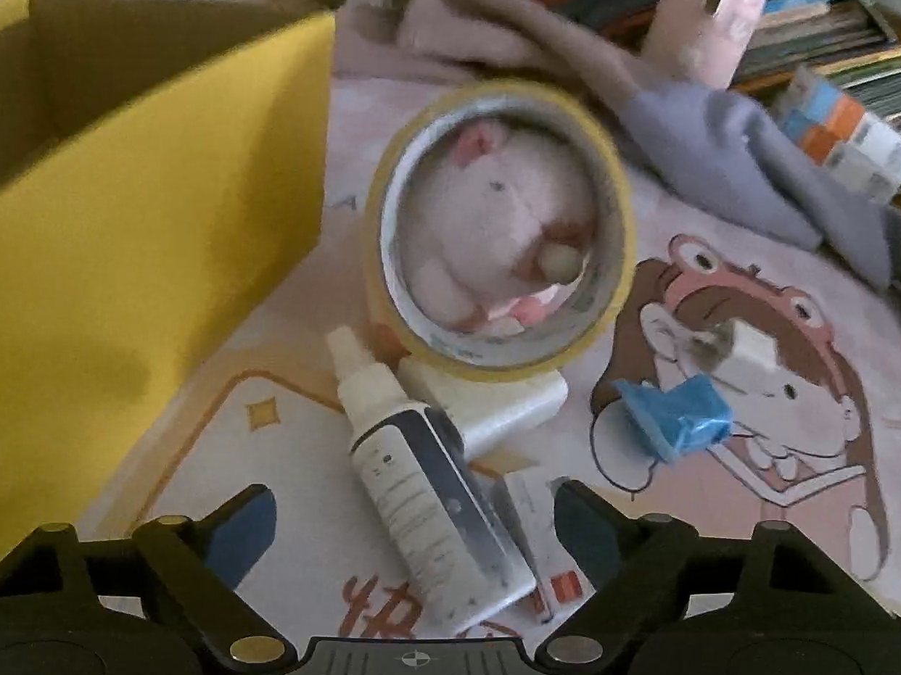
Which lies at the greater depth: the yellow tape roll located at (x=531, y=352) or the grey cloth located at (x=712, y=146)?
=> the grey cloth
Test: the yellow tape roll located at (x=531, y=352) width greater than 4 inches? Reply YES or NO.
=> NO
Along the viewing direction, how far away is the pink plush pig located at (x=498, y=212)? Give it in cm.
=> approx. 16.4 centimeters
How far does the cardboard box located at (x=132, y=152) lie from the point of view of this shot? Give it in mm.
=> approx. 122 millimeters
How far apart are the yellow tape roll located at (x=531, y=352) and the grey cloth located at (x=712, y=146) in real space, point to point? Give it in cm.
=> approx. 27.6 centimeters
